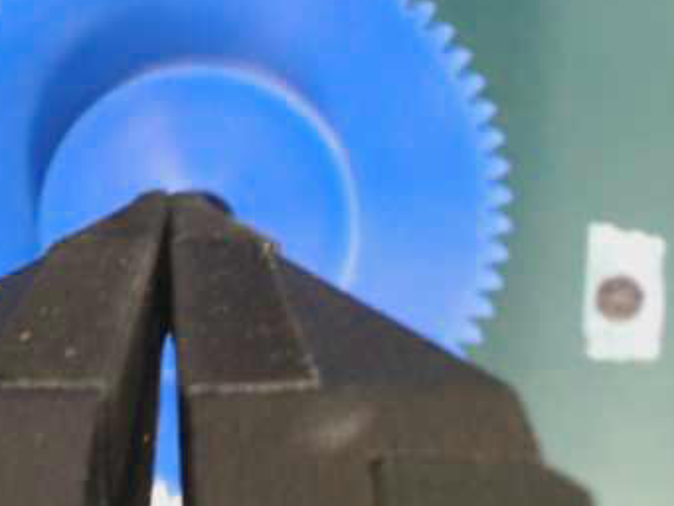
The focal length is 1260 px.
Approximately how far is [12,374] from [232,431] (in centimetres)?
2.0

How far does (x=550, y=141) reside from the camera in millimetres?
273

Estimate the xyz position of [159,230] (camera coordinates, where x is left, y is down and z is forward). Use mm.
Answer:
(20, -3, 144)

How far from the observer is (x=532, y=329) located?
10.75 inches

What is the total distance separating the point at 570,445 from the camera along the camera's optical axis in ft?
0.901

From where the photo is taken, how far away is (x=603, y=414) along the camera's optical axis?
27.4 centimetres

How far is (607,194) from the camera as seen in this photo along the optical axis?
274 mm

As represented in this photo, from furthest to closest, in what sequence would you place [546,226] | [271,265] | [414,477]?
[546,226], [271,265], [414,477]

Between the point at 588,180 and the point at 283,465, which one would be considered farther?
the point at 588,180

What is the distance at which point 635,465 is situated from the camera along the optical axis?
0.275 meters

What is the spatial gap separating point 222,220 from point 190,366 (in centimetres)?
4.3

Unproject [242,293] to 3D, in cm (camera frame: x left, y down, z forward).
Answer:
(0.9, 0.4, 11.9)

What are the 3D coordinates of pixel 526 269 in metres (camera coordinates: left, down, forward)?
(-0.040, 0.003, 0.273)

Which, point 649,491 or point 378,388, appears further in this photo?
point 649,491

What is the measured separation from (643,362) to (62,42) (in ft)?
0.510

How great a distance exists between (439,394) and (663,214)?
18.9 centimetres

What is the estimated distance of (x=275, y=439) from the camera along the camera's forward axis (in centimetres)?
9.1

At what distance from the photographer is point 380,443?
90mm

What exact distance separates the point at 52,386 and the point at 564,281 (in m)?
0.190

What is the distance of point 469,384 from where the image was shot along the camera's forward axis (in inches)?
3.81

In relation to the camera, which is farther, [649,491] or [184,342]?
[649,491]

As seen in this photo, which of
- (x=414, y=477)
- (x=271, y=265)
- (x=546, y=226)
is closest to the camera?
(x=414, y=477)
